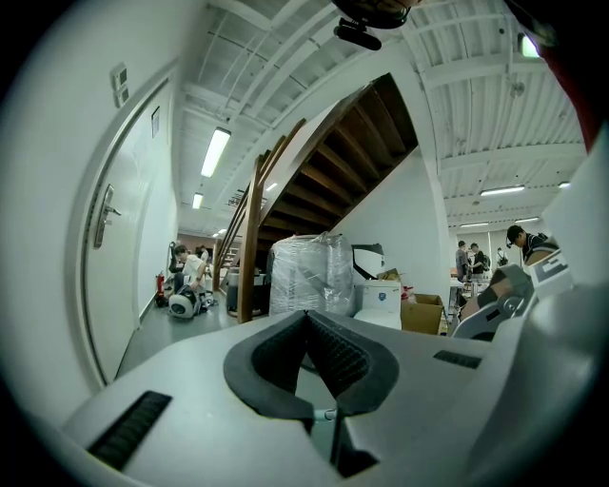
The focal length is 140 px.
### Report the depth value at the spot at [191, 311]. Roughly is fine.
roughly 169 centimetres

### Report the depth value at the spot at [244, 282]. Roughly is fine.
roughly 187 centimetres

### Report the depth value at the spot at [395, 283]. Roughly is fine.
roughly 135 centimetres

### Report the depth value at the spot at [401, 259]. Roughly is fine.
roughly 191 centimetres

